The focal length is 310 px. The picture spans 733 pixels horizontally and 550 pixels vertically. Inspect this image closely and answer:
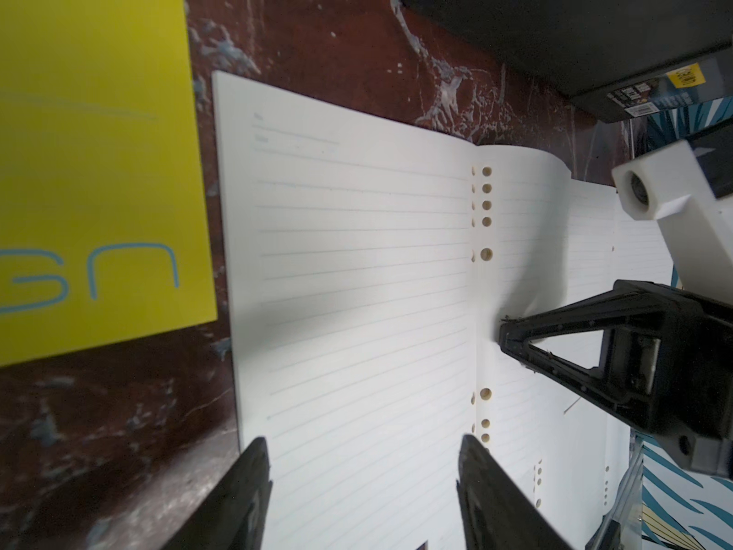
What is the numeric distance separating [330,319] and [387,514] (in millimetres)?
106

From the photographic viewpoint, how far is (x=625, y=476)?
1.700 feet

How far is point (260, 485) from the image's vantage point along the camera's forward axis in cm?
8.7

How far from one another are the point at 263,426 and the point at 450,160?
0.15 meters

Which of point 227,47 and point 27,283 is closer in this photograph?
point 27,283

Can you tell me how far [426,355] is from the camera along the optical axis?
17.0 cm

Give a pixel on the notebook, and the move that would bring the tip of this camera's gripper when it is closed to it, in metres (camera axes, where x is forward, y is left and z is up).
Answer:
[353, 266], offset (0.041, 0.004, 0.053)

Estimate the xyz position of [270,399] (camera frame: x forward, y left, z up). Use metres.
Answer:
(0.116, 0.036, -0.044)

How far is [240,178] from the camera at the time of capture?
10.4cm

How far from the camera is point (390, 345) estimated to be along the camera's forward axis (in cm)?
15.3

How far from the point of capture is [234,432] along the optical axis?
0.11 m

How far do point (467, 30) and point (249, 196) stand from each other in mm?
148

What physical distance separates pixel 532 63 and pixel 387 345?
198mm

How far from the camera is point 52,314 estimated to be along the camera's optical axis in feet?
0.24

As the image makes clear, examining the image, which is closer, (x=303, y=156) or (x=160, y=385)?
(x=160, y=385)

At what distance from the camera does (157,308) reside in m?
0.09

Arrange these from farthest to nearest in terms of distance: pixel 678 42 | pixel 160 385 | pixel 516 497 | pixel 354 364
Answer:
pixel 678 42
pixel 354 364
pixel 160 385
pixel 516 497

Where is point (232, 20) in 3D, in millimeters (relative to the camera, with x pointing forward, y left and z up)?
(100, 44, 78)
